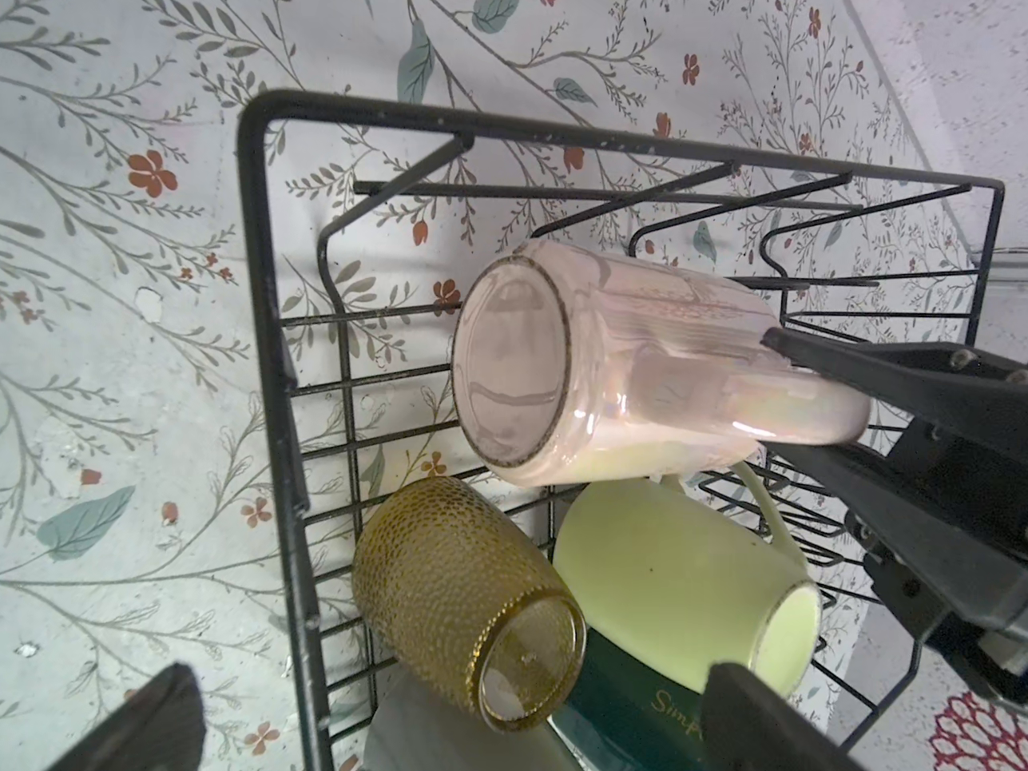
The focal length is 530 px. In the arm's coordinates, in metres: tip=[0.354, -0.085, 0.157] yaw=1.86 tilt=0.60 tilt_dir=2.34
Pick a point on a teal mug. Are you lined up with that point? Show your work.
Teal mug: pixel (636, 736)
Where the gripper would land, going straight down: (256, 452)
Gap right in the picture ≈ 0.161 m
Gap up in the picture ≈ -0.150 m
Picture right, in the arm's axes = (cos(yaw), sin(yaw)) = (cos(1.86), sin(1.86)) = (-0.285, 0.958)
Picture up, in the arm's axes = (-sin(yaw), cos(yaw)) = (-0.958, -0.285)
Move = gap right × picture right + gap up × picture up = 0.161 × (-0.285, 0.958) + (-0.150) × (-0.958, -0.285) = (0.098, 0.197) m
New position = tip + move = (0.354, -0.085) + (0.098, 0.197) = (0.452, 0.112) m
Length of the move = √(0.098² + 0.197²) = 0.220 m
Lined up (within 0.02 m)? 0.220 ≥ 0.02, so no
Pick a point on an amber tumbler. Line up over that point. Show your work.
Amber tumbler: pixel (468, 586)
Where the gripper would land, going straight down: (256, 452)
Gap right in the picture ≈ 0.050 m
Gap up in the picture ≈ -0.032 m
Picture right, in the arm's axes = (cos(yaw), sin(yaw)) = (cos(1.86), sin(1.86)) = (-0.285, 0.958)
Picture up, in the arm's axes = (-sin(yaw), cos(yaw)) = (-0.958, -0.285)
Move = gap right × picture right + gap up × picture up = 0.050 × (-0.285, 0.958) + (-0.032) × (-0.958, -0.285) = (0.016, 0.057) m
New position = tip + move = (0.354, -0.085) + (0.016, 0.057) = (0.370, -0.028) m
Length of the move = √(0.016² + 0.057²) = 0.059 m
Lined up before the move (within 0.02 m)? 0.059 ≥ 0.02, so no
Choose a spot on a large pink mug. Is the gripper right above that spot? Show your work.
Large pink mug: pixel (610, 363)
Where the gripper would land, going straight down: (256, 452)
Gap right in the picture ≈ 0.080 m
Gap up in the picture ≈ 0.044 m
Picture right, in the arm's axes = (cos(yaw), sin(yaw)) = (cos(1.86), sin(1.86)) = (-0.285, 0.958)
Picture up, in the arm's axes = (-sin(yaw), cos(yaw)) = (-0.958, -0.285)
Move = gap right × picture right + gap up × picture up = 0.080 × (-0.285, 0.958) + 0.044 × (-0.958, -0.285) = (-0.065, 0.064) m
New position = tip + move = (0.354, -0.085) + (-0.065, 0.064) = (0.289, -0.021) m
Length of the move = √((-0.065)² + 0.064²) = 0.091 m
Lined up (within 0.02 m)? 0.091 ≥ 0.02, so no
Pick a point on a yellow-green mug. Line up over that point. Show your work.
Yellow-green mug: pixel (669, 578)
Where the gripper would land, going straight down: (256, 452)
Gap right in the picture ≈ 0.155 m
Gap up in the picture ≈ -0.058 m
Picture right, in the arm's axes = (cos(yaw), sin(yaw)) = (cos(1.86), sin(1.86)) = (-0.285, 0.958)
Picture up, in the arm's axes = (-sin(yaw), cos(yaw)) = (-0.958, -0.285)
Move = gap right × picture right + gap up × picture up = 0.155 × (-0.285, 0.958) + (-0.058) × (-0.958, -0.285) = (0.011, 0.165) m
New position = tip + move = (0.354, -0.085) + (0.011, 0.165) = (0.365, 0.080) m
Length of the move = √(0.011² + 0.165²) = 0.165 m
Lined up before the move (within 0.02 m)? 0.165 ≥ 0.02, so no
